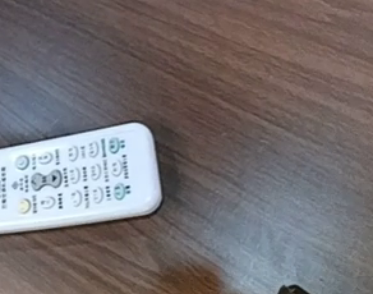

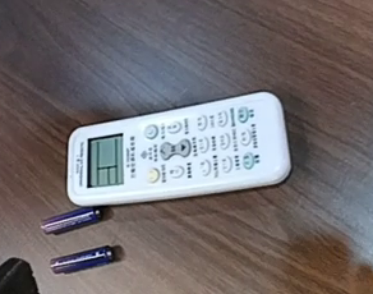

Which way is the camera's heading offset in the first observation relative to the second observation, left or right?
Right.
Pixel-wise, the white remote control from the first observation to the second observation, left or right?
Right.
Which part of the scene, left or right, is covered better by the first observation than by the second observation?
Right.
